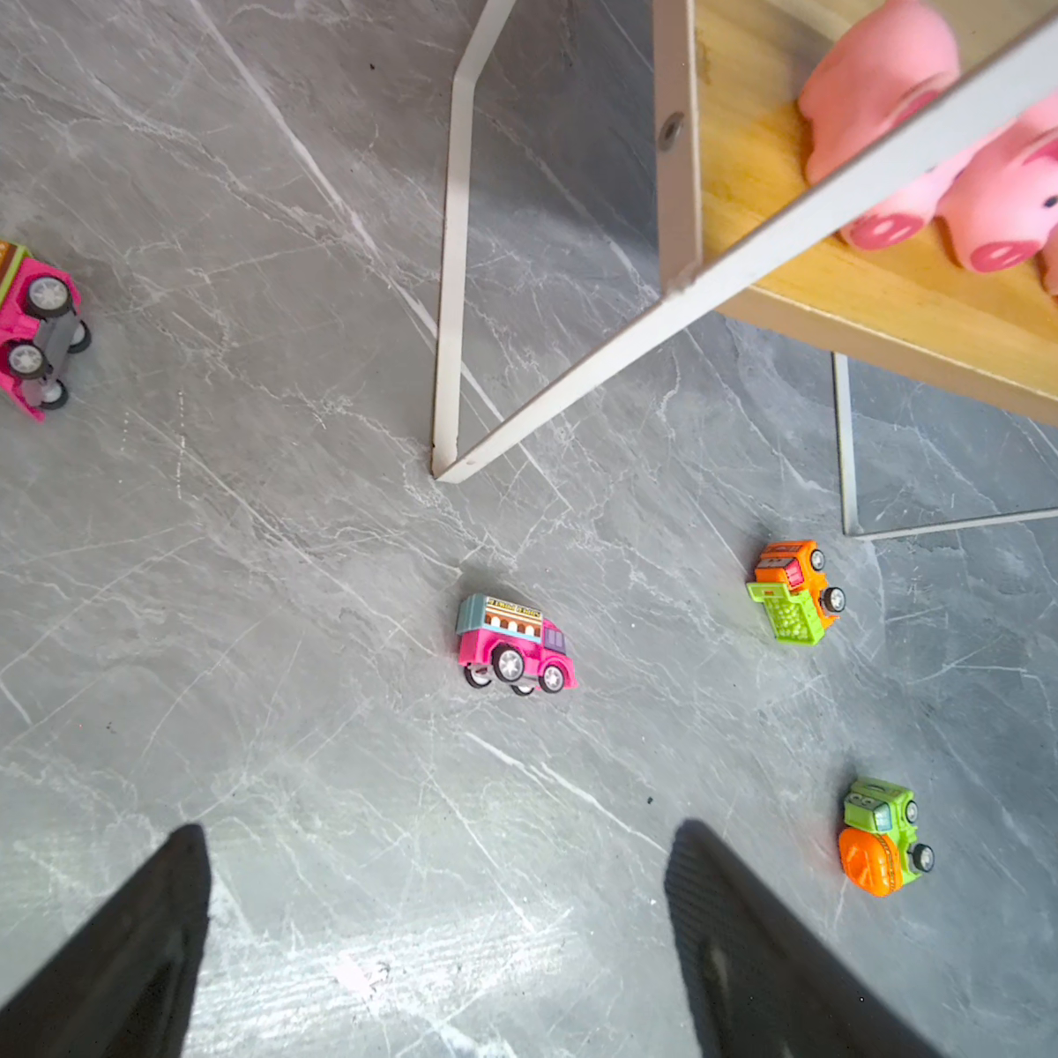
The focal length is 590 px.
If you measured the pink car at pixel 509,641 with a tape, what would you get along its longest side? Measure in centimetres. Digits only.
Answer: 4.6
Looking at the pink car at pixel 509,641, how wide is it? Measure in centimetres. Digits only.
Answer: 3.1
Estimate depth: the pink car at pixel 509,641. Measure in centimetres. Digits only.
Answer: 24.9
